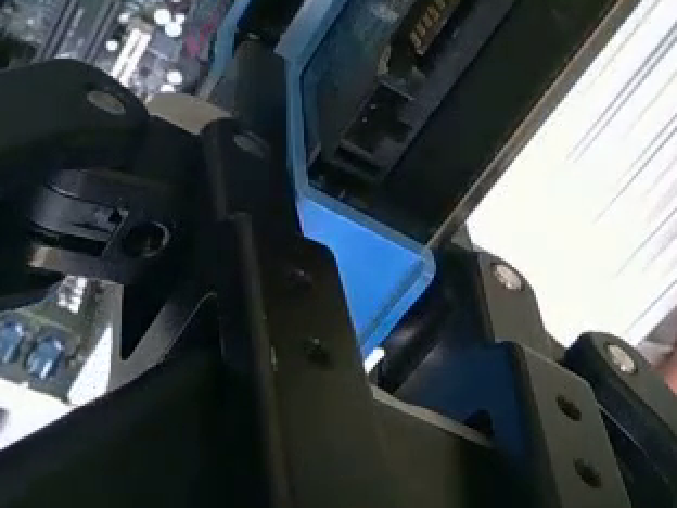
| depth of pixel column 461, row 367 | 4.4 inches |
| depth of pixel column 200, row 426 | 3.1 inches |
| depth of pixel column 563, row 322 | 24.4 inches |
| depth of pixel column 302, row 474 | 2.7 inches |
